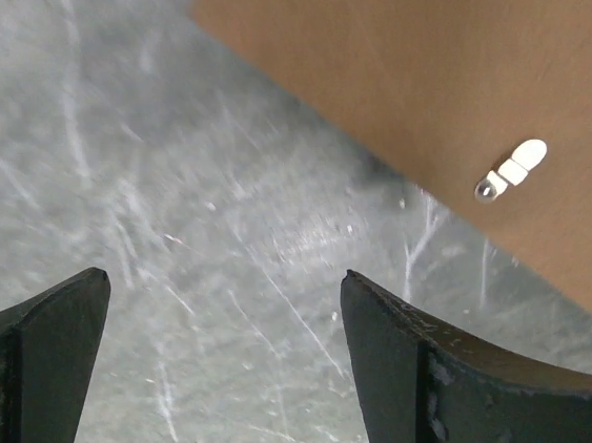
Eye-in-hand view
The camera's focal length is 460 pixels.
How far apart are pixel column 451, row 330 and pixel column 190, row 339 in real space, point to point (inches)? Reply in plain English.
Taking depth into account, pixel column 451, row 330 and pixel column 190, row 339 are 6.4 inches apart.
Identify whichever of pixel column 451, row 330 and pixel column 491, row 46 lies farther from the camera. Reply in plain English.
Between pixel column 451, row 330 and pixel column 491, row 46, the greater distance from the camera belongs to pixel column 491, row 46.
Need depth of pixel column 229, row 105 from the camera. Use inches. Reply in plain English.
The z-distance from the camera to pixel column 229, row 105 is 6.9 inches.
